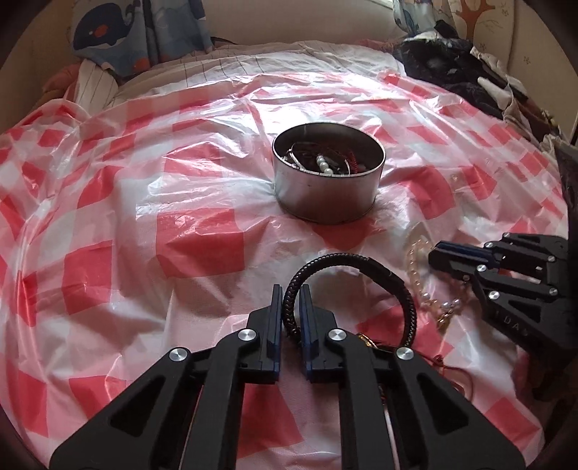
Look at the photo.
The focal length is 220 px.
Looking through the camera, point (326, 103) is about 12.7 in away.
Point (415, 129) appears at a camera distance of 10.9 in.
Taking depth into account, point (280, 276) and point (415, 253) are 4.2 in apart.
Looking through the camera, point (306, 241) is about 6.0 in away.
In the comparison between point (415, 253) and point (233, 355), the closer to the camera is point (233, 355).
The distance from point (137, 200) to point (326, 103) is 12.6 in.
